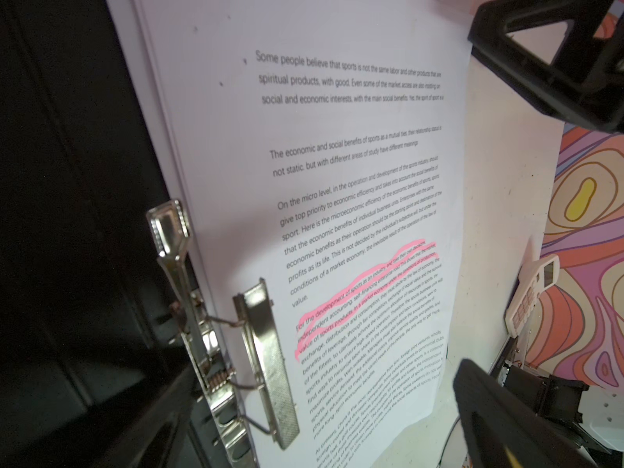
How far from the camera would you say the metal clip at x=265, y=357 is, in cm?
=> Approximately 9.3 cm
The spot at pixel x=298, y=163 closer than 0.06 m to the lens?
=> No
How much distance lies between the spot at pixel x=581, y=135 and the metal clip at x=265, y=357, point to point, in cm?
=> Approximately 76.5 cm
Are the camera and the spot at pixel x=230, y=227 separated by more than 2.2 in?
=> Yes
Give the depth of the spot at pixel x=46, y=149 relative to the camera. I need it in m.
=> Approximately 0.065 m
